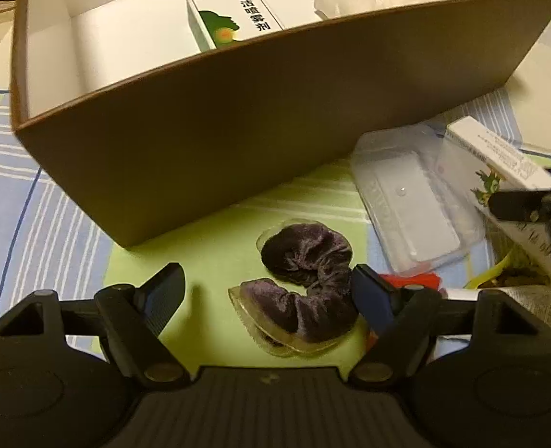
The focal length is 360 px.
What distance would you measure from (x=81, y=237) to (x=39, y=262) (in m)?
0.03

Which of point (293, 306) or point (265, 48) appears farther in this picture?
point (293, 306)

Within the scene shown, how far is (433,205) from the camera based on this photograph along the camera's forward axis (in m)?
0.21

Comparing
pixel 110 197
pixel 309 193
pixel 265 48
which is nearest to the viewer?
pixel 265 48

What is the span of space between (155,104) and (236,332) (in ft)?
0.41

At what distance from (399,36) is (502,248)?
15.7 centimetres

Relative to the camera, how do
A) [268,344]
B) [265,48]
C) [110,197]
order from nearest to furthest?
1. [265,48]
2. [110,197]
3. [268,344]

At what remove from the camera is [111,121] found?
0.325 feet

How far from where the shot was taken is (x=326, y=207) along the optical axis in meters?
0.21

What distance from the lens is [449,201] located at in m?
0.22

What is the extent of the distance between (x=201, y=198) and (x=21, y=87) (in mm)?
104

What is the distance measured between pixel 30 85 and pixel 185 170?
7.4 centimetres

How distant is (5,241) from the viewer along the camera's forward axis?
0.18 m

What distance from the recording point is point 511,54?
0.20 m

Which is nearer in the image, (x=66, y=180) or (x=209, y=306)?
(x=66, y=180)

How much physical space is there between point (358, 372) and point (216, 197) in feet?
0.45

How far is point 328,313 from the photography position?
15.5 cm

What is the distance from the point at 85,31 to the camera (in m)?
0.25

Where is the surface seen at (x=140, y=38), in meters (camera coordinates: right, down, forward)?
(-0.109, -0.147, 0.247)

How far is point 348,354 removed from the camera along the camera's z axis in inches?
7.09

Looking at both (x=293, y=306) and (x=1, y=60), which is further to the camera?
(x=1, y=60)

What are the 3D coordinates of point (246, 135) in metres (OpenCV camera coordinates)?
(-0.012, -0.037, 0.147)

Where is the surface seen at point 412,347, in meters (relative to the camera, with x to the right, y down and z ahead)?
(0.030, 0.028, 0.072)
